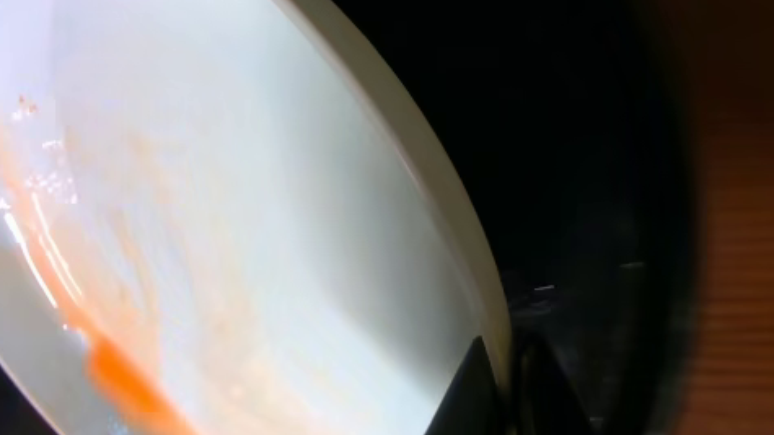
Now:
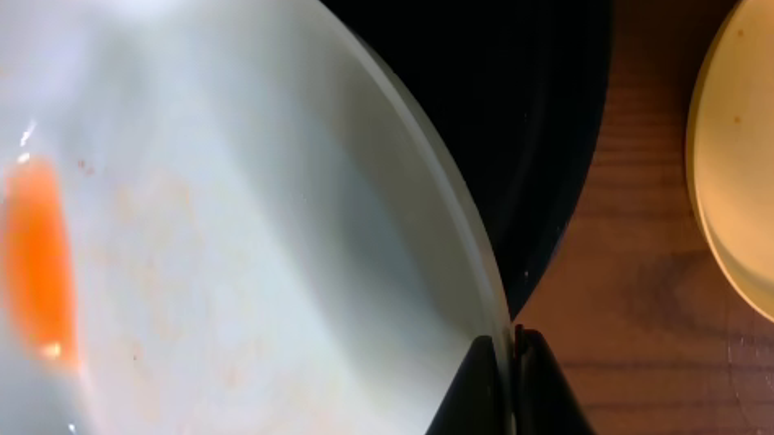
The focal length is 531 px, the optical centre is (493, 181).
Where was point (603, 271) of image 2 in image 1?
out of view
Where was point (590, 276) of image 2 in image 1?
out of view
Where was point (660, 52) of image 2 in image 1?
[773, 259]
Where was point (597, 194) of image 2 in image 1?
[697, 419]
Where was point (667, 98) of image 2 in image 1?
out of view
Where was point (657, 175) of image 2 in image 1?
out of view
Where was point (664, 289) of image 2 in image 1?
out of view
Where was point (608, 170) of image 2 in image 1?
[710, 392]
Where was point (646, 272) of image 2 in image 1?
out of view
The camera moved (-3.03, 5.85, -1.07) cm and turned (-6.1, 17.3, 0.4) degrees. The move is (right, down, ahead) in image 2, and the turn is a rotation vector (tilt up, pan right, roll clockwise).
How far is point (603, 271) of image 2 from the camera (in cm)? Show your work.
In image 1: out of view, so can't triangulate
Depth by eye ~ 22.7 cm
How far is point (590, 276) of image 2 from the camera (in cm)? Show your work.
In image 1: out of view, so can't triangulate
Depth by eye ~ 22.6 cm
